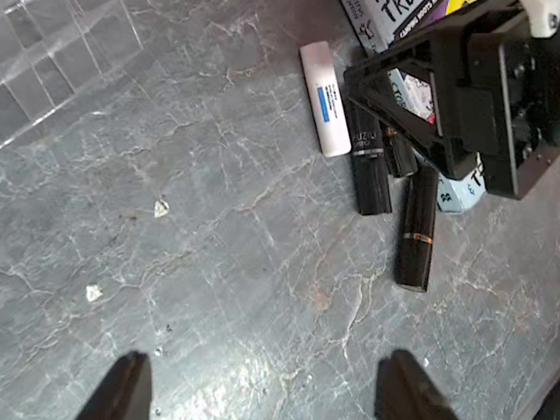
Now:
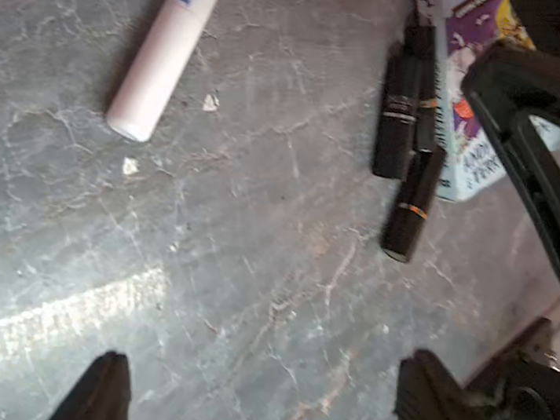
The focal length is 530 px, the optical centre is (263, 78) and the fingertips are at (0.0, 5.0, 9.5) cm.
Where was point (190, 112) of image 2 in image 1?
[142, 223]
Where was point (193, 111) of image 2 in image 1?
[144, 222]
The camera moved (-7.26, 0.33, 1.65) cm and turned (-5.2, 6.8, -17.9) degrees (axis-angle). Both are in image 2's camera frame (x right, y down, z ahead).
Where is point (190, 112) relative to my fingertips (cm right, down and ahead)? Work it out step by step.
Same point in image 1: (142, 223)
Lens distortion: small
Without the rotation = (142, 223) rotated by (5.2, -6.8, 17.9) degrees = (45, 123)
Shift in x = 45 - 190 = -145 px
Pixels from centre = 45 - 263 = -218 px
Depth = (focal length * move right - pixels from centre * move ahead) / shift = (530 * (-7.26) - (-218) * 1.65) / (-145) = (-3847.8 - (-359.7)) / (-145) = -3488.1 / (-145) = 24.1 cm
Right of the camera = (x - centre x) * depth / focal length = (190 - 263) * 24.1 / 530 = -3.3 cm
Down from the camera = (y - centre y) * depth / focal length = (112 - 78) * 24.1 / 530 = 1.5 cm
Offset = (right, down, depth) - fingertips = (-3.3, 1.5, 24.1) - (0.0, 5.0, 9.5) = (-3.3, -3.5, 14.6) cm
If I closed now, would that point be between the fingertips? no
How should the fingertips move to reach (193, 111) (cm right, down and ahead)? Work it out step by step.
Same point in image 1: (144, 222)
Lens distortion: small
Without the rotation = (144, 222) rotated by (5.2, -6.8, 17.9) degrees = (47, 123)
Shift in x = 47 - 193 = -146 px
Pixels from centre = 47 - 263 = -216 px
Depth = (focal length * move right - pixels from centre * move ahead) / shift = (530 * (-7.26) - (-216) * 1.65) / (-146) = (-3847.8 - (-356.4)) / (-146) = -3491.4 / (-146) = 23.9 cm
Right of the camera = (x - centre x) * depth / focal length = (193 - 263) * 23.9 / 530 = -3.2 cm
Down from the camera = (y - centre y) * depth / focal length = (111 - 78) * 23.9 / 530 = 1.5 cm
Offset = (right, down, depth) - fingertips = (-3.2, 1.5, 23.9) - (0.0, 5.0, 9.5) = (-3.2, -3.5, 14.4) cm
If I closed now, would that point be between the fingertips? no
